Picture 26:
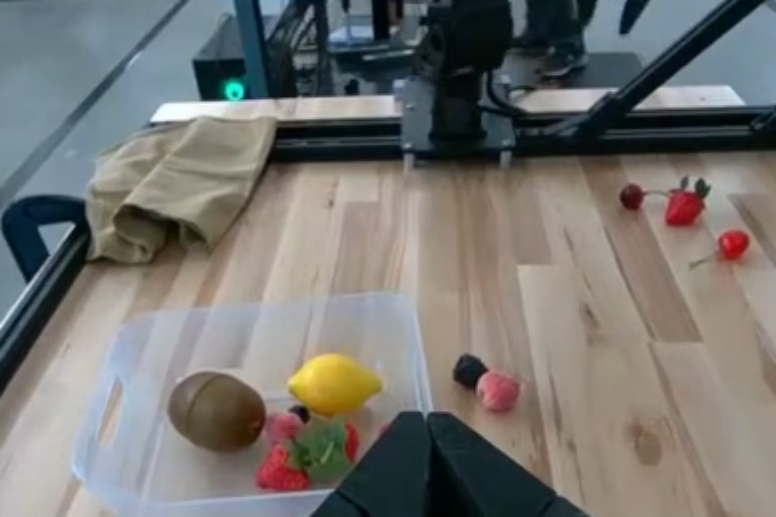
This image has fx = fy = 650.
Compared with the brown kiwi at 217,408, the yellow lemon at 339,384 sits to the right in the photo.
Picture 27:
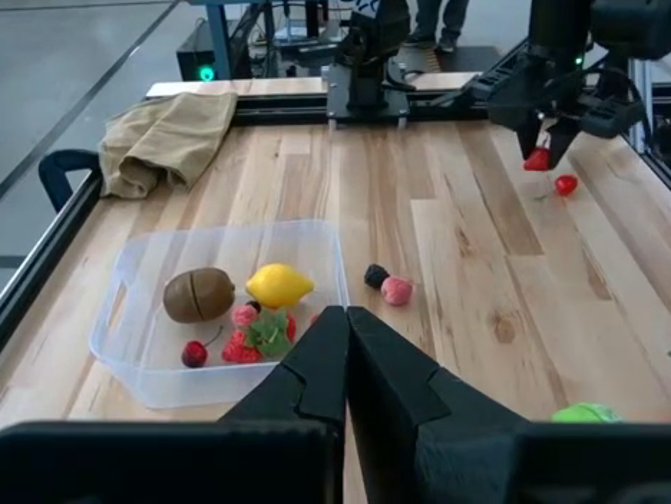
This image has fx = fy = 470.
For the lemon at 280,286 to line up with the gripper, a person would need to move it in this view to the right.
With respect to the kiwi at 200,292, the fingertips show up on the right side of the frame.
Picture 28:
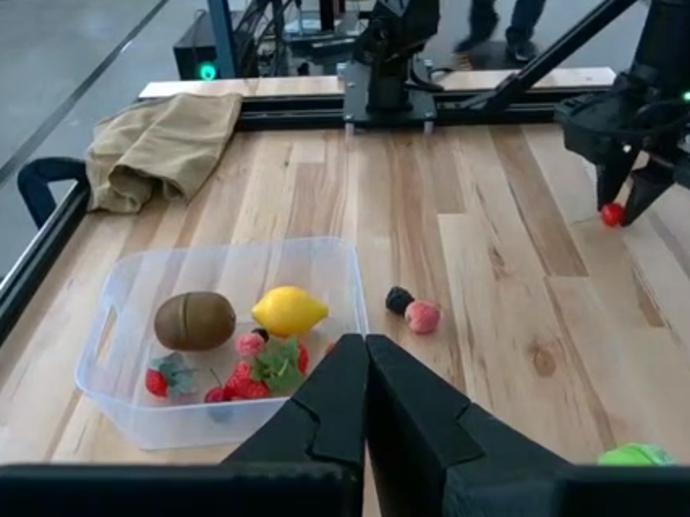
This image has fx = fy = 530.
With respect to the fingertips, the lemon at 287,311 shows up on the left side of the frame.
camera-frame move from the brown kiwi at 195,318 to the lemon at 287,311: 75 millimetres right, 5 millimetres up and 2 millimetres forward
